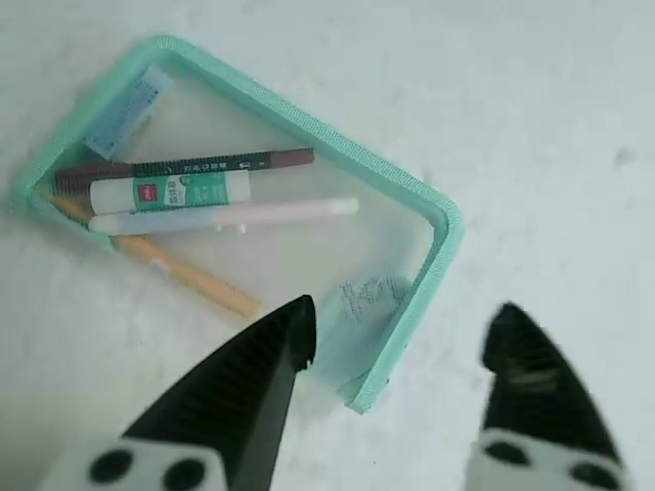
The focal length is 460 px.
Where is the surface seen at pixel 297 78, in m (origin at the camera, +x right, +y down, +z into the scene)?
(-0.029, -0.120, 0.331)

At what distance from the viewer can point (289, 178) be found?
31.1 centimetres

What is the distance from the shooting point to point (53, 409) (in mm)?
262

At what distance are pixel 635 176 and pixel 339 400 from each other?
0.293 m

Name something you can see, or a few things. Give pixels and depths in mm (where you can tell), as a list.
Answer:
- white pen (235, 215): 284 mm
- pouch (306, 128): 301 mm
- glue stick (169, 192): 276 mm
- pencil (183, 275)
- dark pen (205, 163)

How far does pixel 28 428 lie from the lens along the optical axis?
0.254m

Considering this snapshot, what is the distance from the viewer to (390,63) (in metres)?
0.347

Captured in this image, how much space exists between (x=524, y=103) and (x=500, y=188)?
0.243ft

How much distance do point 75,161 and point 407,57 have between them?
0.242m

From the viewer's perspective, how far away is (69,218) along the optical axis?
0.898ft

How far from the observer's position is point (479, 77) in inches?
14.13

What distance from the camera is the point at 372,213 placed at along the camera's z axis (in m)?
0.322

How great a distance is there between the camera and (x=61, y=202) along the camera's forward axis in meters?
0.274

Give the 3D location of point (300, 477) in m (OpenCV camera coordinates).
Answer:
(-0.023, 0.141, 0.283)

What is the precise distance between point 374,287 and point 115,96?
20.6cm
